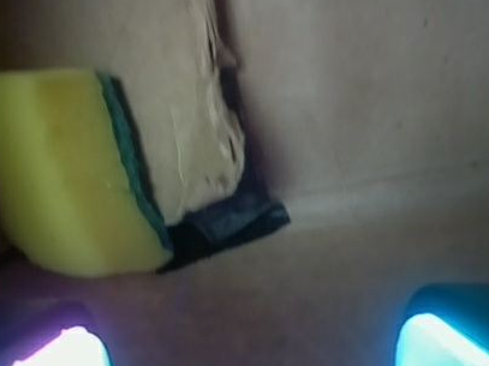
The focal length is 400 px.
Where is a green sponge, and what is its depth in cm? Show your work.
Location: (73, 169)
Edges: (53, 70), (95, 276)
Size in pixels = √((95 − 53)² + (276 − 70)²) = 210 px
Physical size ≈ 5.9 cm
Depth = focal length × physical size / size in pixels = 400 × 5.9 / 210 = 11.2 cm
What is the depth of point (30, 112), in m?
0.104
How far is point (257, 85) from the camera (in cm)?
11.6
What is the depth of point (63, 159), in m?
0.107
